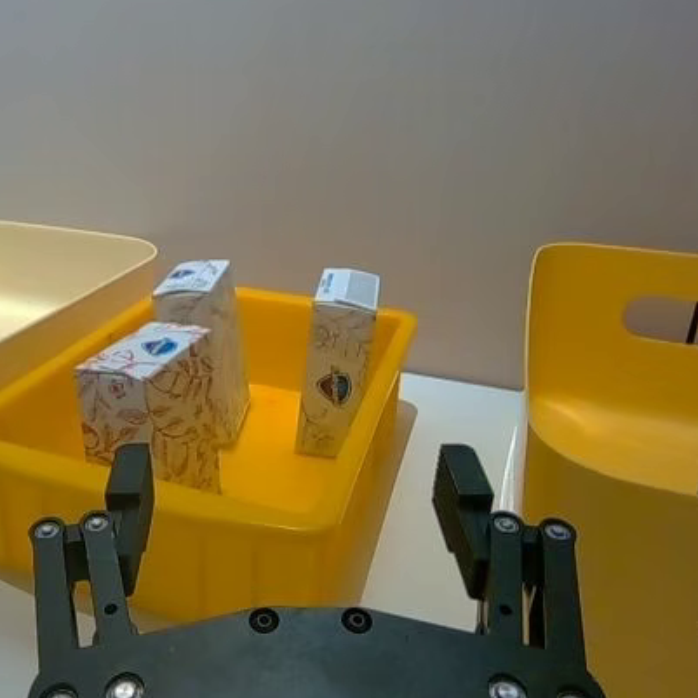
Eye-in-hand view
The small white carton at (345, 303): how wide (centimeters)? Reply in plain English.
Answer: My estimate is 3 cm.
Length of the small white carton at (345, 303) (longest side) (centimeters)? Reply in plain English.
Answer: 11 cm.
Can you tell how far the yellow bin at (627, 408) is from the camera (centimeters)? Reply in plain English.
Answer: Estimated at 46 cm.
